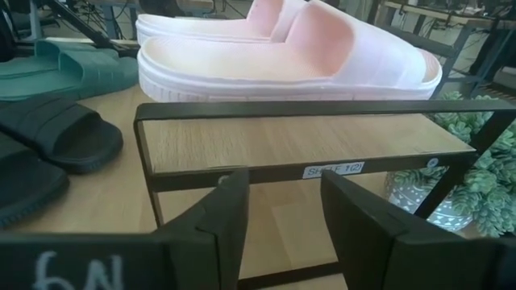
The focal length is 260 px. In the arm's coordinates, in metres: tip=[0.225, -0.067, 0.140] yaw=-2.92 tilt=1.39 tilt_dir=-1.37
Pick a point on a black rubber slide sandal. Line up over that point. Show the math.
Black rubber slide sandal: pixel (60, 128)
Spot straight below the gripper: below the picture
Offset right in the picture: about -0.240 m
Offset up in the picture: about 0.191 m
Picture right, in the arm's axes = (cos(yaw), sin(yaw)) = (cos(-2.92), sin(-2.92)) = (-0.976, -0.220)
Picture up, in the arm's axes = (-sin(yaw), cos(yaw)) = (0.220, -0.976)
Move = offset right * picture right + offset up * picture up = -0.240 * (-0.976, -0.220) + 0.191 * (0.220, -0.976) = (0.276, -0.134) m
Target = tip + move = (0.225, -0.067) + (0.276, -0.134) = (0.501, -0.201) m
Distance to move = sqrt(0.276^2 + (-0.134)^2) = 0.307 m
Lined up before the move (within 0.02 m)? 0.307 >= 0.02, so no
